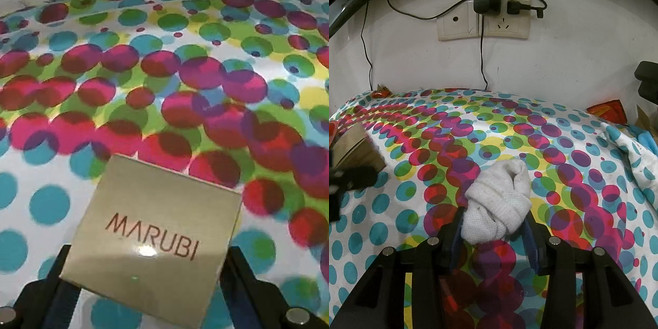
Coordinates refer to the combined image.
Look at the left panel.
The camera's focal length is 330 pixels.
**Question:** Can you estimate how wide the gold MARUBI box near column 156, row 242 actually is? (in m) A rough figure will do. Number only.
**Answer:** 0.04

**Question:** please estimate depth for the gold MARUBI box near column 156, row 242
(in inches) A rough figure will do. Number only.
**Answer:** 4

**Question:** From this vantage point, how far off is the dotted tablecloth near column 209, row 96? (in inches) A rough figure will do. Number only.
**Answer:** 8

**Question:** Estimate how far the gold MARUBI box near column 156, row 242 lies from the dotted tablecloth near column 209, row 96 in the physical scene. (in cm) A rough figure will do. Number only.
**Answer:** 13

